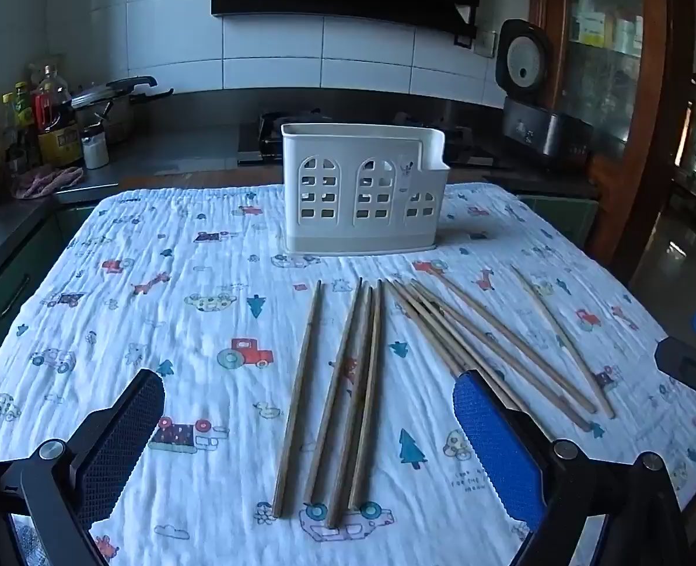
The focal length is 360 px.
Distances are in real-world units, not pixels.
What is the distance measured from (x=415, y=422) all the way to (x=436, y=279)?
0.619ft

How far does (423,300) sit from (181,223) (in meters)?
0.341

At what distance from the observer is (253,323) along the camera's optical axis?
1.037 feet

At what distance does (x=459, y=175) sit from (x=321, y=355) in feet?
1.988

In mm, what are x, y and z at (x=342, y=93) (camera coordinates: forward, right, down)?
(1099, -7, -640)

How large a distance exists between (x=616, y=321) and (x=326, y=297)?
0.369 m

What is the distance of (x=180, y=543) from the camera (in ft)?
0.502

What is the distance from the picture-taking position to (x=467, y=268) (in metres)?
0.428

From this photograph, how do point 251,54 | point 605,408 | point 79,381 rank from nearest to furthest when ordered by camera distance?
point 79,381 → point 605,408 → point 251,54

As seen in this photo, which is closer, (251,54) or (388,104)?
(251,54)

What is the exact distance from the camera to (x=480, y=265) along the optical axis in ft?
1.432

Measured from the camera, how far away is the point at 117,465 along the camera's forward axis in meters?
0.065

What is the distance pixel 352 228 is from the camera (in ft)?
1.349

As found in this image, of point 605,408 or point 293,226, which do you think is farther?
point 293,226

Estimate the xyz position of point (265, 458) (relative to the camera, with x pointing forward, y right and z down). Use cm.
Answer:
(21.3, -5.2, 11.6)

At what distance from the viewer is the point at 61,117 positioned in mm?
617

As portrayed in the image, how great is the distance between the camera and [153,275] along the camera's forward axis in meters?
0.360
